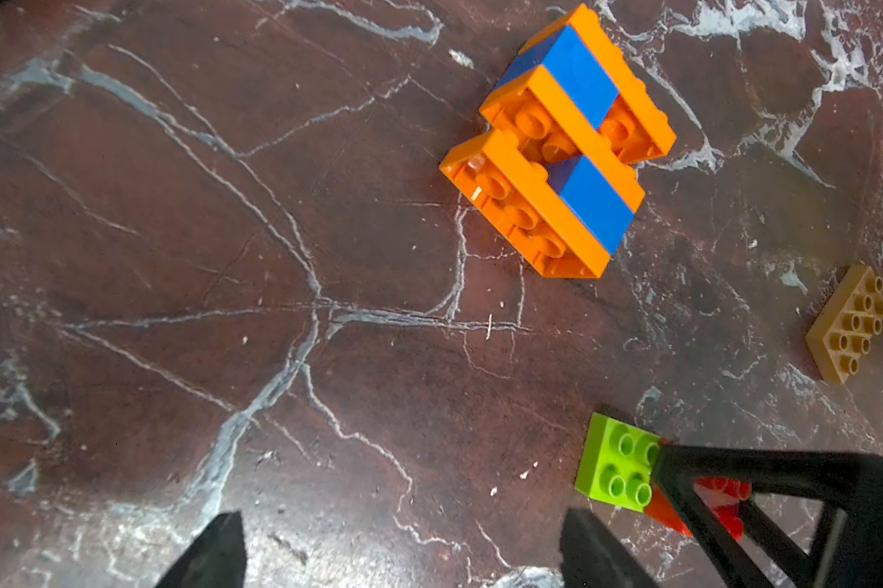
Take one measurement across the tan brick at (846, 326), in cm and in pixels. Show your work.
Actual size ≈ 6.4 cm
Opposite edges: (819, 371), (878, 277)
Size in the image = √((878 - 819)² + (371 - 277)²) = 111 px
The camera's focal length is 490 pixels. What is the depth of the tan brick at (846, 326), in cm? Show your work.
Depth = focal length · actual size / size in the image = 490 · 6.4 / 111 = 28.3 cm
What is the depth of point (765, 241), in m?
0.265
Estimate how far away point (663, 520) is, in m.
0.213
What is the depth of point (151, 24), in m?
0.148
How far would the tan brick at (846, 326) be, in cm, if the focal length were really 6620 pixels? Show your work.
Depth = focal length · actual size / size in the image = 6620 · 6.4 / 111 = 381.7 cm
